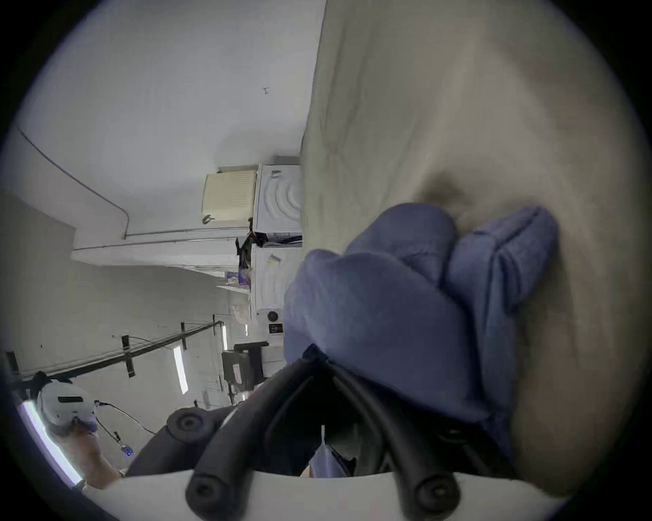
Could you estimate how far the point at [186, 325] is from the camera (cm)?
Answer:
The range from the camera to the point at [186, 325] is 448.7 centimeters.
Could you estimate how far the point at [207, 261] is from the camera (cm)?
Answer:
Relative to the camera, the point at [207, 261] sits at a depth of 233.6 centimeters.
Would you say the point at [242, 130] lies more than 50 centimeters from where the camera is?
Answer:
Yes
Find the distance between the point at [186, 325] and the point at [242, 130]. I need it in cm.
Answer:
Measured in 3D, the distance from the point at [186, 325] to the point at [242, 130] is 563.5 centimeters.
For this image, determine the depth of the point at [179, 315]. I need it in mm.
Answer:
Relative to the camera, the point at [179, 315] sits at a depth of 4370 millimeters.
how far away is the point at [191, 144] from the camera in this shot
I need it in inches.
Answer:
Seen from the camera, the point at [191, 144] lies at a depth of 41.5 inches.
